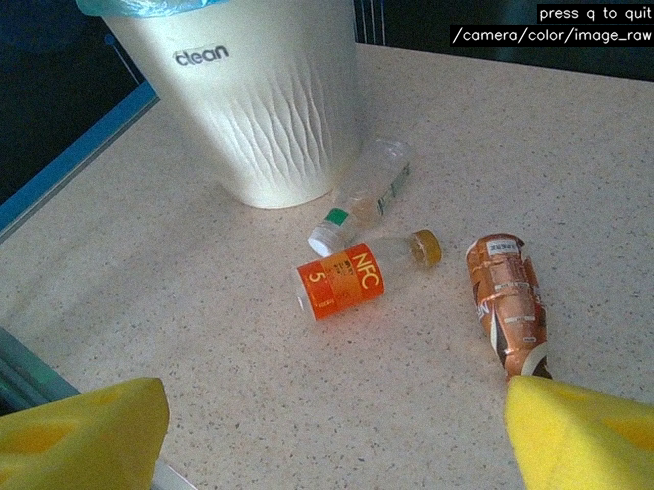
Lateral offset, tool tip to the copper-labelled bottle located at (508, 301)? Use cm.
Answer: 15.5 centimetres right
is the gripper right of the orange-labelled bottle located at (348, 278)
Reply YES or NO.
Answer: NO
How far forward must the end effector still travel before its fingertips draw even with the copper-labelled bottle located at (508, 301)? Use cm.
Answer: 22.6 centimetres
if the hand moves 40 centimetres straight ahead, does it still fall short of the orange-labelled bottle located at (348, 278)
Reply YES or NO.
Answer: NO
